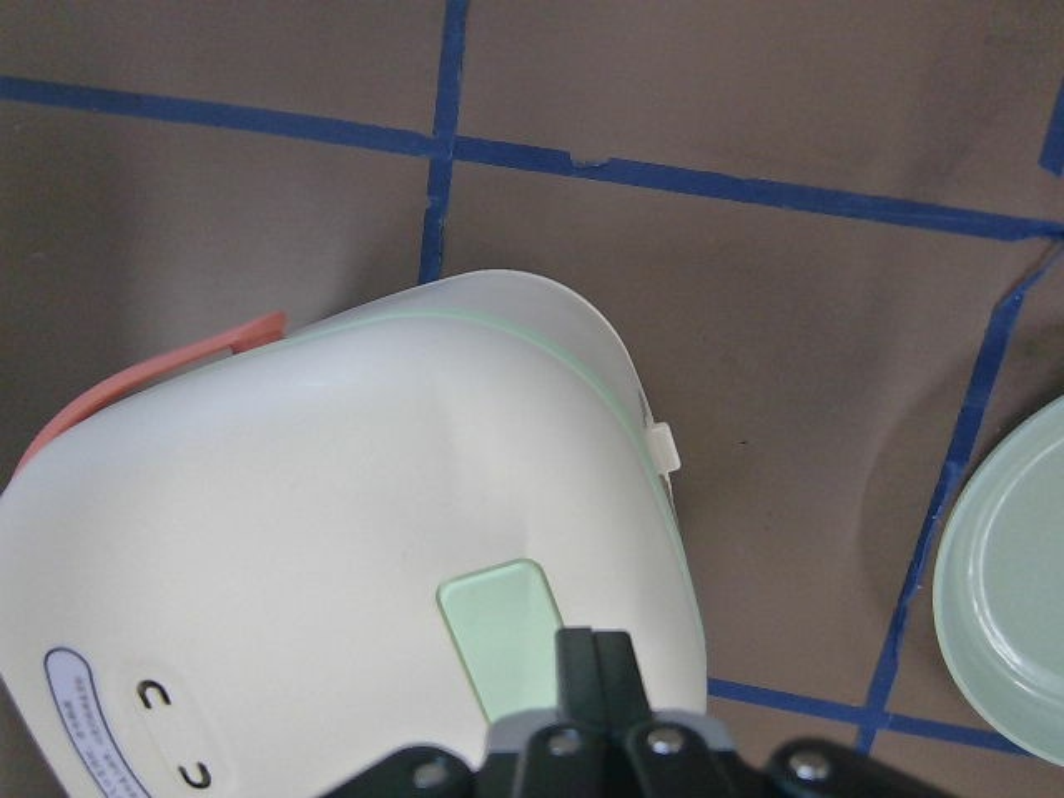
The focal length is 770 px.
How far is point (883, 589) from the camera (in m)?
0.360
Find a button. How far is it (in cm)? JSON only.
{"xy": [499, 624], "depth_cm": 17.6}
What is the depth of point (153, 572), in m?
0.182
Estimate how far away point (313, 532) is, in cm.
17.6
